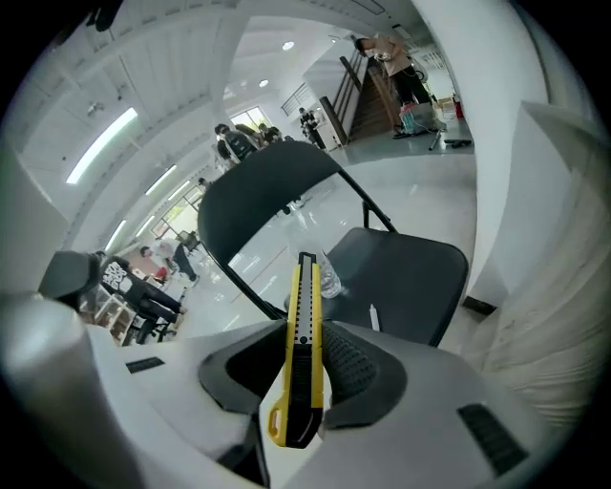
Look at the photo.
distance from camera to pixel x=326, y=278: 32.3 cm.
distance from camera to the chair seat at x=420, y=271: 28.2 cm.
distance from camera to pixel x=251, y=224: 34.5 cm.
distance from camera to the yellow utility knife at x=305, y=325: 10.7 cm.
